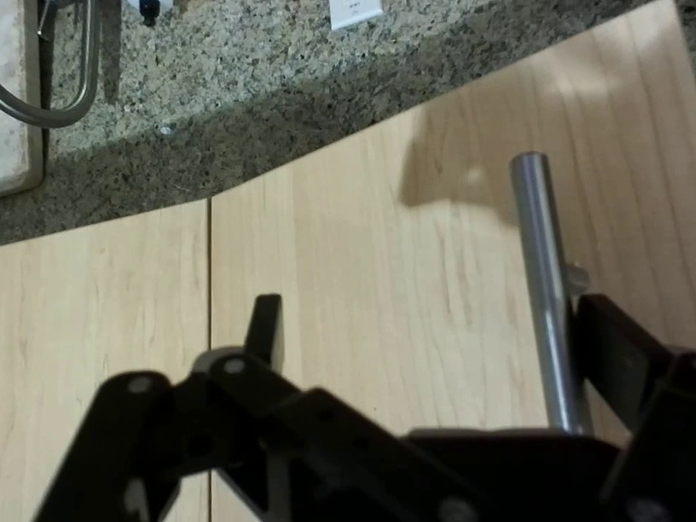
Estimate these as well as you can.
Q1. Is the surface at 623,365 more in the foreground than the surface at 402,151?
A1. yes

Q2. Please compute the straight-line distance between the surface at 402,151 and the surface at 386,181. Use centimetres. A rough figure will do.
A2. 2

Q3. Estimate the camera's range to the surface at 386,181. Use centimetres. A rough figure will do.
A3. 29

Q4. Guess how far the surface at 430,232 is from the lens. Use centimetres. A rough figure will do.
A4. 27

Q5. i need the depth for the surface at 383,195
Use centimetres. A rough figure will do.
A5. 29

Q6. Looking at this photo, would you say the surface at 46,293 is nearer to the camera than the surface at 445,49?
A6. yes

